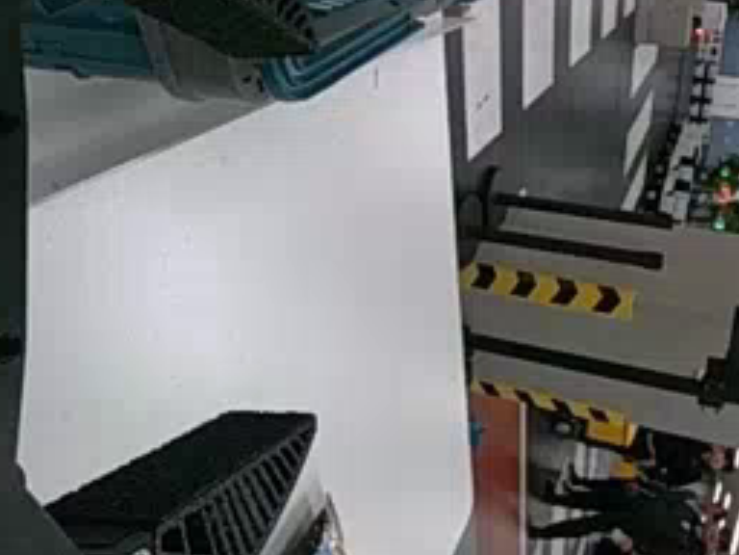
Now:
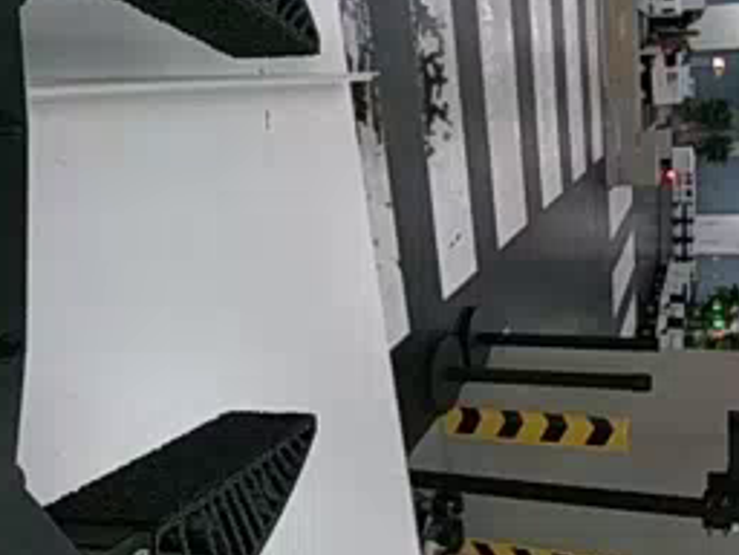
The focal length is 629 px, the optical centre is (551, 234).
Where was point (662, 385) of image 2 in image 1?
[672, 265]
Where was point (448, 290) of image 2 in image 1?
[473, 151]
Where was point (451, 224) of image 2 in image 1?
[480, 85]
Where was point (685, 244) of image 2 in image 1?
[702, 105]
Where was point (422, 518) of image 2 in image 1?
hidden
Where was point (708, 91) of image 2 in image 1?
out of view
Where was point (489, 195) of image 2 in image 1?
[518, 53]
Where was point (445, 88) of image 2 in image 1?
out of view
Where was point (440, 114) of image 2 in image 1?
out of view
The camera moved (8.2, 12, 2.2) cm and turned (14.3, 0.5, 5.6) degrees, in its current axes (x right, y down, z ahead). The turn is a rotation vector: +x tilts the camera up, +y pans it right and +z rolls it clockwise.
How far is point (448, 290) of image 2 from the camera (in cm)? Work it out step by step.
Same point in image 1: (473, 151)
Lens distortion: small
Corrected for the turn = (473, 151) rotated by (-14.3, -0.5, -5.6) degrees = (467, 317)
Parallax in y = 317 − 290 = 27 px
Pixels from centre = 317 − 234 = 83 px
Depth = (focal length × move down − pixels from centre × move ahead) ÷ parallax = (629 × 12 − 83 × 2.2) ÷ 27 = (7548 − 182.6) ÷ 27 = 7365.4 ÷ 27 = 272.8 cm
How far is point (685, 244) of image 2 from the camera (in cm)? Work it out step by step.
Same point in image 1: (702, 105)
Lens distortion: small
Corrected for the turn = (702, 105) rotated by (-14.3, -0.5, -5.6) degrees = (688, 250)
Parallax in y = 250 − 244 = 6 px, too small to triangulate
Depth ≈ 1479.0 cm
